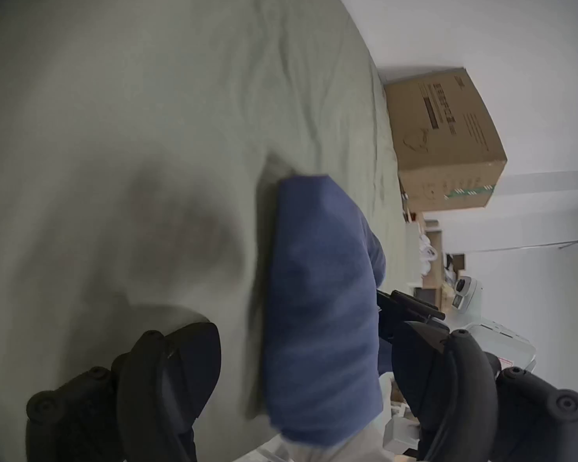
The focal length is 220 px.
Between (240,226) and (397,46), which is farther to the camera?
(397,46)

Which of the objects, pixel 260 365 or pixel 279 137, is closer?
pixel 260 365

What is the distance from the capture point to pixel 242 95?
5.02 inches

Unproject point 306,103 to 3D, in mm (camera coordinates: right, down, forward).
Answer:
(15, -127, 198)

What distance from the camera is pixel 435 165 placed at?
74.5cm

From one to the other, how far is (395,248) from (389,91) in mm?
904

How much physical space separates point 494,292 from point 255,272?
3.411 metres

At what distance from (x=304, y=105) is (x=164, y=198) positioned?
168 millimetres

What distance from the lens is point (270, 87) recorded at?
0.153 m

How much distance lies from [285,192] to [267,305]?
7.4 centimetres

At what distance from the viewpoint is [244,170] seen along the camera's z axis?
0.420 feet

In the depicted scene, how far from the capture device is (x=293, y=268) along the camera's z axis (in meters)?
0.130

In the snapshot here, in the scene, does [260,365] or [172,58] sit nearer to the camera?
[172,58]

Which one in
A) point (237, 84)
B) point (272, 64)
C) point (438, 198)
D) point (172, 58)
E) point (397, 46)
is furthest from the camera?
point (438, 198)

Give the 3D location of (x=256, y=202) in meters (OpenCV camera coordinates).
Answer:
(-0.020, -0.018, 0.136)

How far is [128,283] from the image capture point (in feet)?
0.234

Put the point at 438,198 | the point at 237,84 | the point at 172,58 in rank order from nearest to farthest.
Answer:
the point at 172,58
the point at 237,84
the point at 438,198

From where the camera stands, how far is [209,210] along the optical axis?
0.352ft

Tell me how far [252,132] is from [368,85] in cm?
56.4

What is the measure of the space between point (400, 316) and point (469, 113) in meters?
1.037

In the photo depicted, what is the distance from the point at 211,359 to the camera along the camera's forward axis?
0.290 ft

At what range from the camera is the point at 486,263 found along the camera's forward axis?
7.176 ft

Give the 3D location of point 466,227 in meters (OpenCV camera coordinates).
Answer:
(2.370, -0.051, 2.375)
